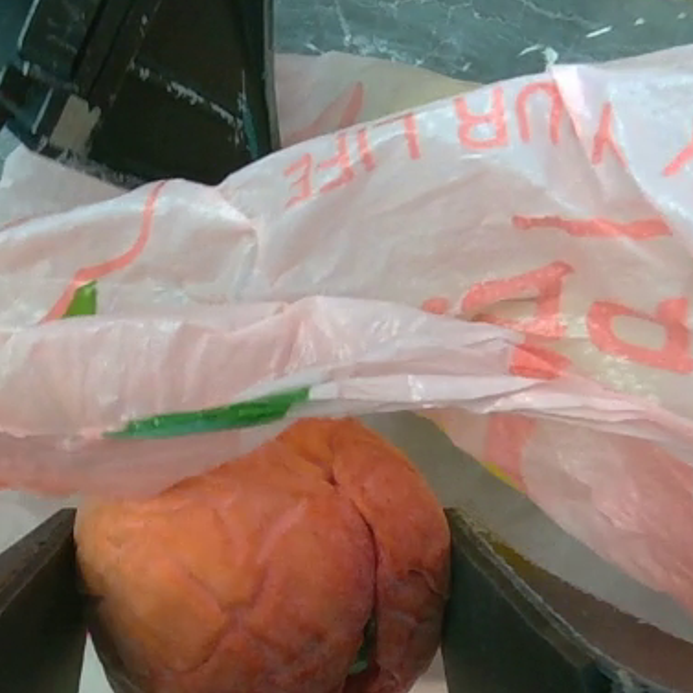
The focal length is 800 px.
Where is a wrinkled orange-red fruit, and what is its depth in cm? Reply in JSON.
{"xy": [260, 607], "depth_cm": 10.6}
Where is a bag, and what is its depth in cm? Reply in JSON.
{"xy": [692, 265], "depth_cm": 17.1}
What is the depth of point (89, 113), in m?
0.148
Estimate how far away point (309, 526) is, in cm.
11.0
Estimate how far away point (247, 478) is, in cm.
11.5
